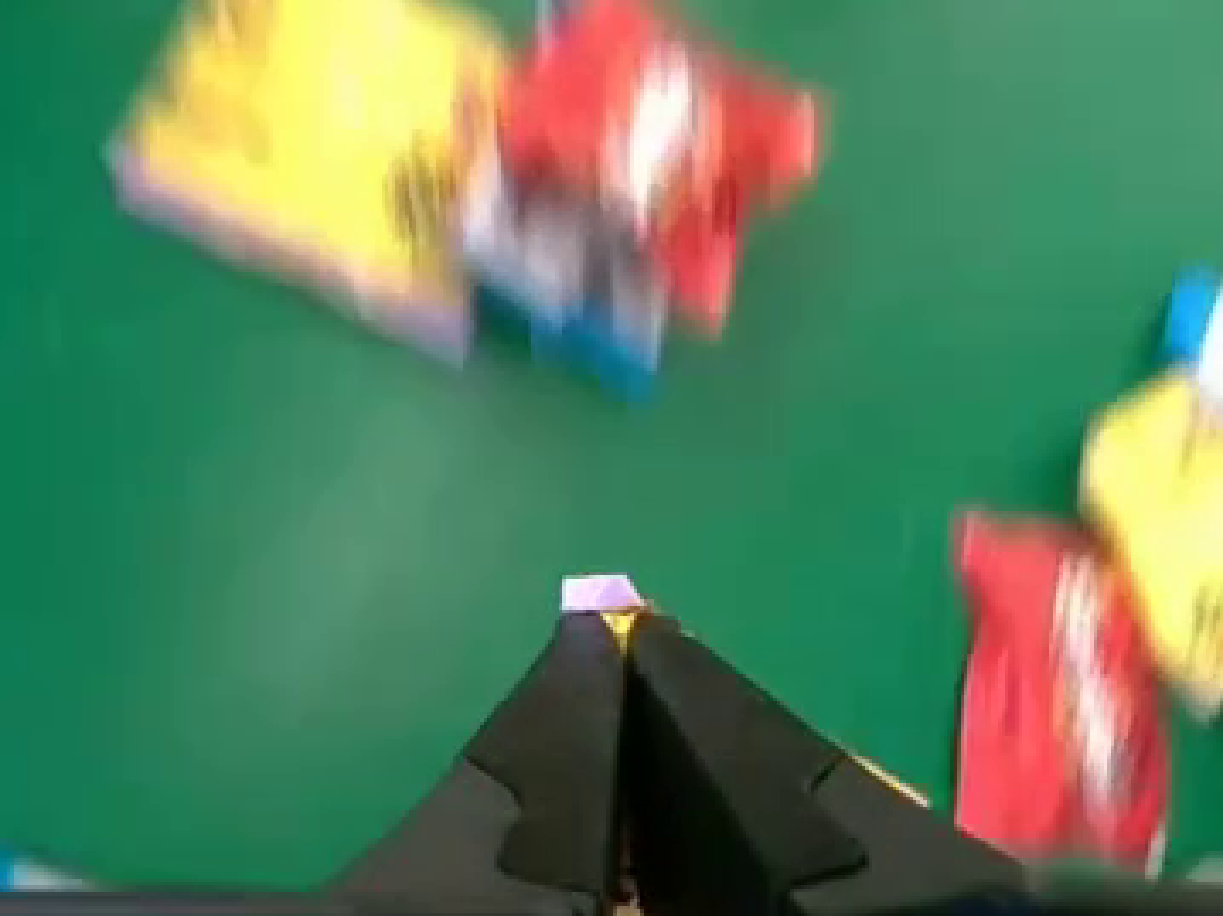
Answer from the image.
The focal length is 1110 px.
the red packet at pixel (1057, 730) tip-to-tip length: 8.7 cm.
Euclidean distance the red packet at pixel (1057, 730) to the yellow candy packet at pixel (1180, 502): 8.5 cm.
